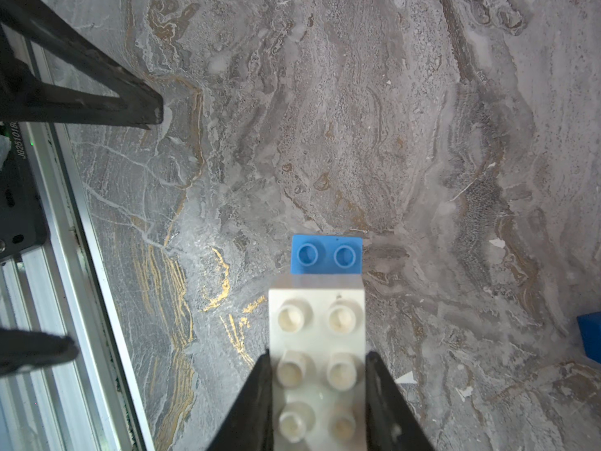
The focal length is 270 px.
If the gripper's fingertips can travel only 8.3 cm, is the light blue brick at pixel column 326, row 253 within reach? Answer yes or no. yes
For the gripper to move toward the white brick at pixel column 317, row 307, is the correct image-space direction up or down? up
